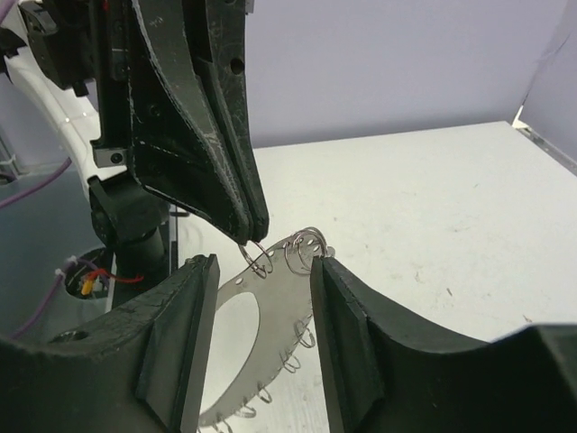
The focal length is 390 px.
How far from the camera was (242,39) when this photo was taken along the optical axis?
18.4 cm

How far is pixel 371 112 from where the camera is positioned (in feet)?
2.62

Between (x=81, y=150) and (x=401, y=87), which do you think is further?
(x=401, y=87)

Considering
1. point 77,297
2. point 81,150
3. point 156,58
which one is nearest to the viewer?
point 156,58

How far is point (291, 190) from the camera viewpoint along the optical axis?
0.67 meters

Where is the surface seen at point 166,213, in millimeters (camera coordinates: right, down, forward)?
(-147, -4, 464)

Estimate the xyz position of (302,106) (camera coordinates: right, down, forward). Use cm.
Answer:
(2.6, -21.0, 75.3)

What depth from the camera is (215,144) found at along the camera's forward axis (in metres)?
0.16

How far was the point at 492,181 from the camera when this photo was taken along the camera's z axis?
27.68 inches

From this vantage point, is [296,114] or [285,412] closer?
[285,412]

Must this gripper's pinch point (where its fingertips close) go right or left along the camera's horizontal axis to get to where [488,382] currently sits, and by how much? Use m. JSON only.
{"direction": "right", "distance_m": 0.029}

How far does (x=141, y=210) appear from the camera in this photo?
0.43m

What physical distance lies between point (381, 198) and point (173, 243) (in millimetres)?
344

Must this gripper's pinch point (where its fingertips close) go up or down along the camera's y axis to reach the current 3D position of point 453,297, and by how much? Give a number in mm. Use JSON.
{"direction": "down", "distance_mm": 86}

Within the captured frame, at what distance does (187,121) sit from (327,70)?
0.61 m

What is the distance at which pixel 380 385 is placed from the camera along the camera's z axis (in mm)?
63

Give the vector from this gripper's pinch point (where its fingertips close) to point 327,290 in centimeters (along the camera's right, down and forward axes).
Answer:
(2.1, 0.3, -3.4)

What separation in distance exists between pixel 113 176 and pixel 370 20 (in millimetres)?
507

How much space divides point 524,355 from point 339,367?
0.07 meters

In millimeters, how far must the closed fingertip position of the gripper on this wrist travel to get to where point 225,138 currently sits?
57

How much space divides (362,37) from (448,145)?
10.79 inches

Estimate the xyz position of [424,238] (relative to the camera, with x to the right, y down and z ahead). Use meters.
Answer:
(0.201, 0.033, 0.591)

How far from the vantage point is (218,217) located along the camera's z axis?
16.8 centimetres

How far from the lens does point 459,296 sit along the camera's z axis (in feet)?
1.68

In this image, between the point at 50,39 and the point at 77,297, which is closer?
the point at 50,39

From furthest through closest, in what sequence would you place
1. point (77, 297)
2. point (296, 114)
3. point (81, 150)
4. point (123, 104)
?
point (296, 114) > point (77, 297) > point (81, 150) > point (123, 104)

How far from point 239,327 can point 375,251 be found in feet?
0.74
